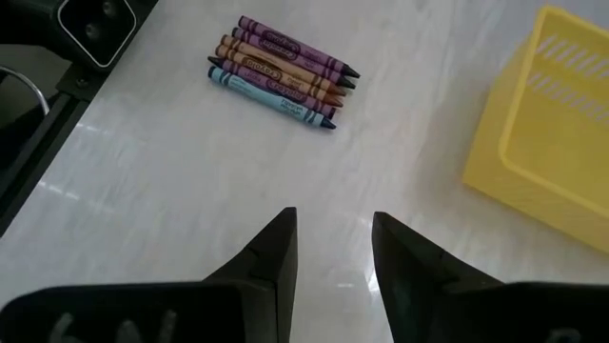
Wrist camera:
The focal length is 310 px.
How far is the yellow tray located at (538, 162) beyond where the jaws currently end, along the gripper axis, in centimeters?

10.8 cm

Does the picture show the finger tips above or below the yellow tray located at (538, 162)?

Below

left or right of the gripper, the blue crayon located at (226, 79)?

Left

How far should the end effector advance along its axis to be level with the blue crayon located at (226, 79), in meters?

0.114 m

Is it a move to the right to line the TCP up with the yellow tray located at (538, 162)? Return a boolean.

True

